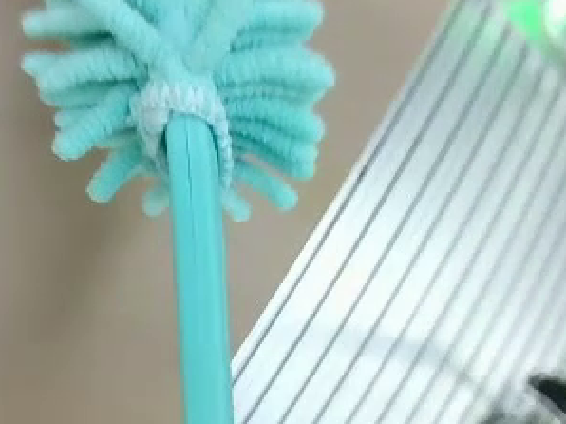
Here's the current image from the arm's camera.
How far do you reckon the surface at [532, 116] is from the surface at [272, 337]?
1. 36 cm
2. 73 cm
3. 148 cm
1.
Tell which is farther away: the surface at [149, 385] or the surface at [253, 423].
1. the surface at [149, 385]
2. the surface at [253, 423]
2.
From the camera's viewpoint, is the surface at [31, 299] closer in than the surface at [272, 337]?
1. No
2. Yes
2.
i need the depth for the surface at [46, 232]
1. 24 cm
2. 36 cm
2.
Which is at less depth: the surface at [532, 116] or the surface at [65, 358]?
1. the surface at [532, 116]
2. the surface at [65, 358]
2.
